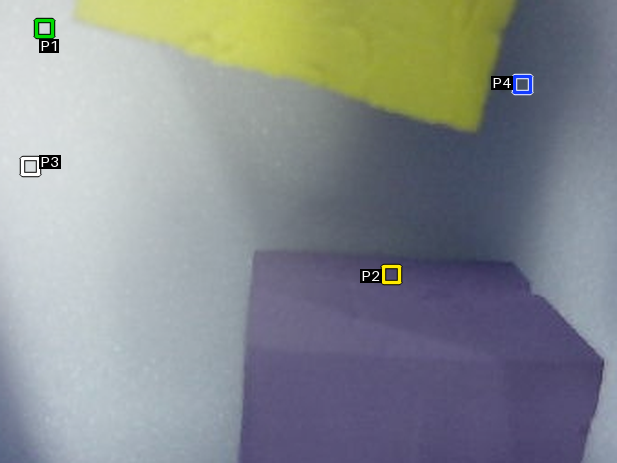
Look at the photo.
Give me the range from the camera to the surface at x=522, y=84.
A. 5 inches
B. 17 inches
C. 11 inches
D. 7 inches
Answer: D
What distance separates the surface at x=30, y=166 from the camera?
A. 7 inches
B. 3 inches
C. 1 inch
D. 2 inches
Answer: A
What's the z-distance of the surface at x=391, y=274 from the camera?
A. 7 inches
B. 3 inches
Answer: A
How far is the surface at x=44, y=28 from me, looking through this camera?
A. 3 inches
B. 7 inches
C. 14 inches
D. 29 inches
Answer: B
